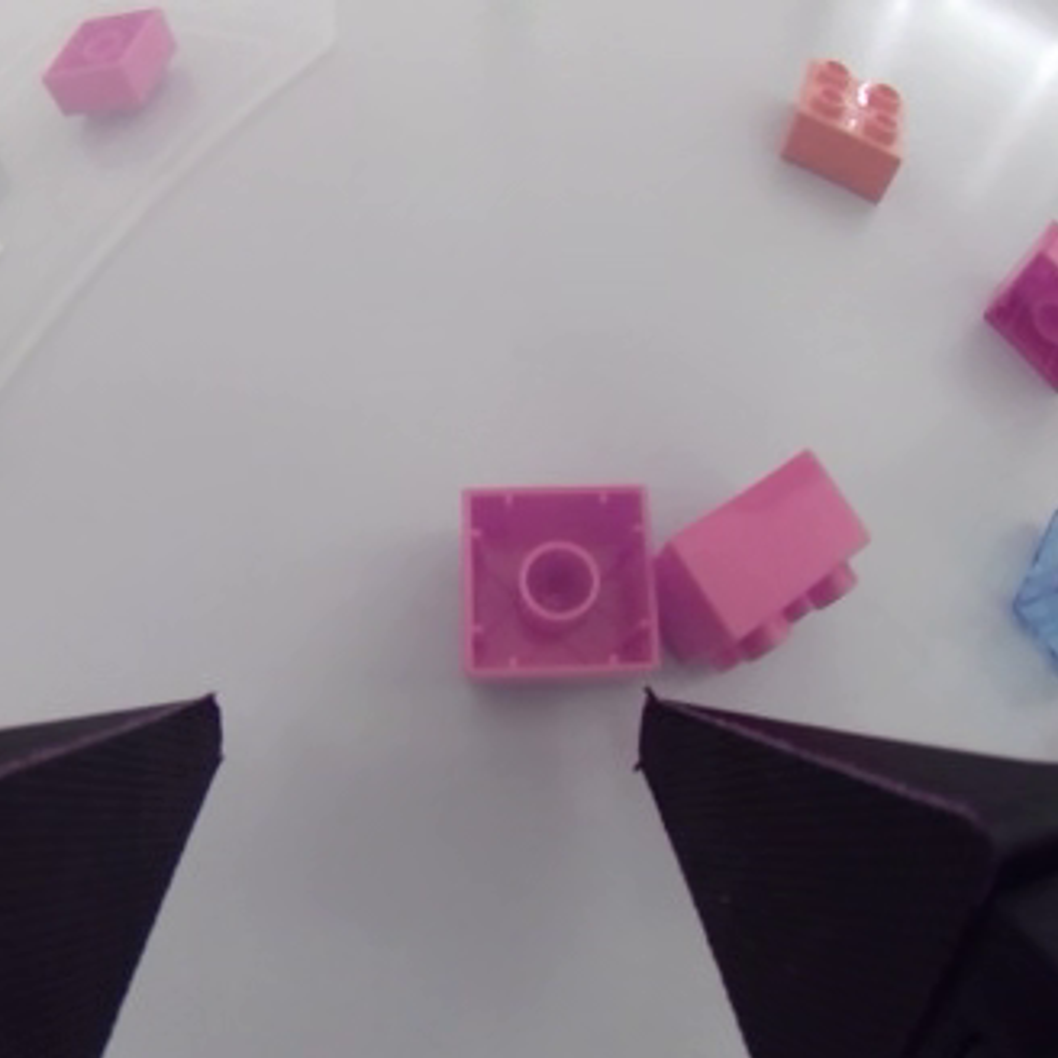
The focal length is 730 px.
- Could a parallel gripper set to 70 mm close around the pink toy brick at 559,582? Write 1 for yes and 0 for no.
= 1
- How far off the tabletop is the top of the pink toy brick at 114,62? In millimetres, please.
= 26
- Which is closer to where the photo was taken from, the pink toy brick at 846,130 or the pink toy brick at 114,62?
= pink toy brick at 846,130
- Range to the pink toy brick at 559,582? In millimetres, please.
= 121
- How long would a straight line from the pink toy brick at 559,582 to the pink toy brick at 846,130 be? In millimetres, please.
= 144
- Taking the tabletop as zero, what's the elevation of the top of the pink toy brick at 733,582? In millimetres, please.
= 31
